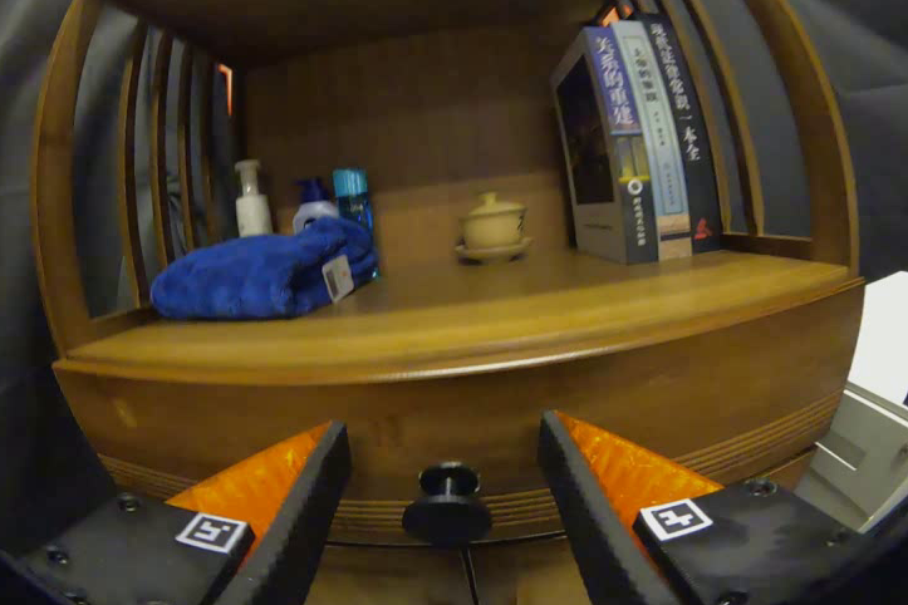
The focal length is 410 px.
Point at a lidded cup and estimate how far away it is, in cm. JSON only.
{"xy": [491, 227], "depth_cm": 46.3}
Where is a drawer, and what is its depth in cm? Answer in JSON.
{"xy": [428, 423], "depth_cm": 17.7}
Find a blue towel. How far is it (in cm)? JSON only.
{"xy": [264, 270], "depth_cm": 29.8}
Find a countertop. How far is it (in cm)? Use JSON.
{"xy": [502, 315], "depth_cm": 23.8}
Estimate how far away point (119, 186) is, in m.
0.315
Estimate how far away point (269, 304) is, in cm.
28.9
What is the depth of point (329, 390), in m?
0.179
